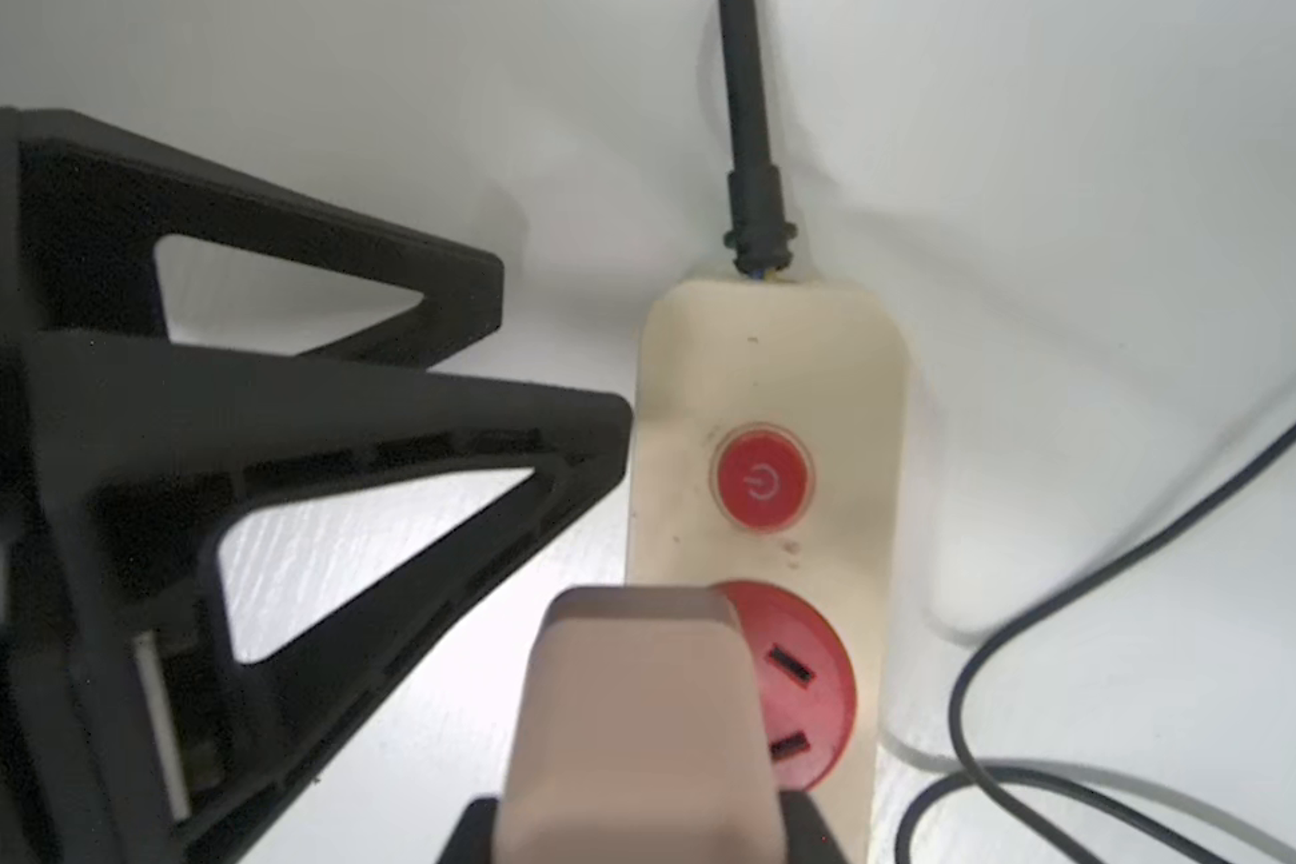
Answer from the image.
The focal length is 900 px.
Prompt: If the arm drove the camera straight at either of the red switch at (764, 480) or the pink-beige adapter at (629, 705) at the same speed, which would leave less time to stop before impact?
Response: The pink-beige adapter

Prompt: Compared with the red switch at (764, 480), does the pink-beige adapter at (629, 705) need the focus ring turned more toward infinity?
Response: No

